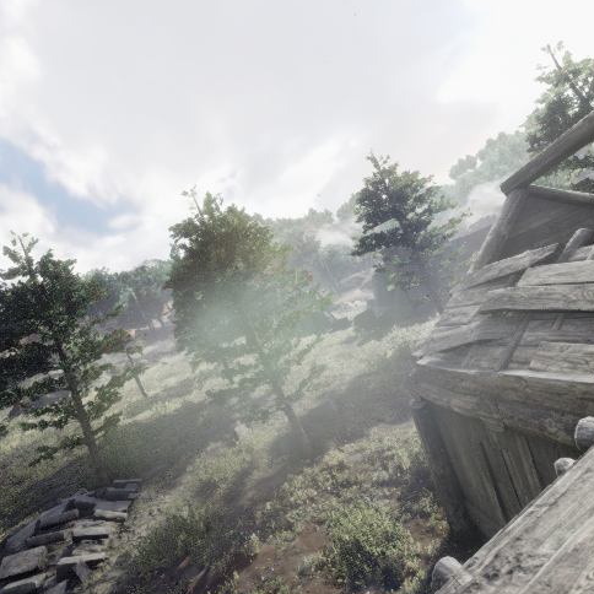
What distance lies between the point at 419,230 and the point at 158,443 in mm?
18129

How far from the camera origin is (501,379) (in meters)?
5.75

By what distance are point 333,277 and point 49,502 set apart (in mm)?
50375

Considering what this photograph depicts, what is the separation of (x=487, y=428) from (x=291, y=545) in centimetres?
569

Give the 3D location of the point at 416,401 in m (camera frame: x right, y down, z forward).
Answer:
(2.51, 2.20, 8.67)

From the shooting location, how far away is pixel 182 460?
16.8 metres

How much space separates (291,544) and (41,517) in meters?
10.9

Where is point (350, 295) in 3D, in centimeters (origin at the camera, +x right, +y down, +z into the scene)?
(738, -37, 5617)

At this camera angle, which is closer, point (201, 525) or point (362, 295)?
point (201, 525)

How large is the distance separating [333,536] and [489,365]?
19.7ft

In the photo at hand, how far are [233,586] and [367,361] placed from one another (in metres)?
15.8

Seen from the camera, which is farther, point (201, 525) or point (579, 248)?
point (201, 525)

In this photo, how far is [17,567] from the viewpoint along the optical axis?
39.4 ft

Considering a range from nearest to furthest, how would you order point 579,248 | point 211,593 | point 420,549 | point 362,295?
point 579,248, point 420,549, point 211,593, point 362,295

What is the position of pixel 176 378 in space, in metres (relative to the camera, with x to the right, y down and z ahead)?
(-10.85, 7.21, 34.93)

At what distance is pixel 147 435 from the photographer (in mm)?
22356

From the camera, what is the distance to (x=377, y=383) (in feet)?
62.6

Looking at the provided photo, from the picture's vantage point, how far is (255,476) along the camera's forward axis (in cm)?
1333

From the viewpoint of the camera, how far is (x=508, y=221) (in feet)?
30.7

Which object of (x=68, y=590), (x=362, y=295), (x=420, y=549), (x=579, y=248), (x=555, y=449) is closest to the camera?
(x=555, y=449)

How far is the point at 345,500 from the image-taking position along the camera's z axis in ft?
35.5

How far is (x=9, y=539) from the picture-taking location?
13.9 m

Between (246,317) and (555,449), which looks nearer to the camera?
(555,449)
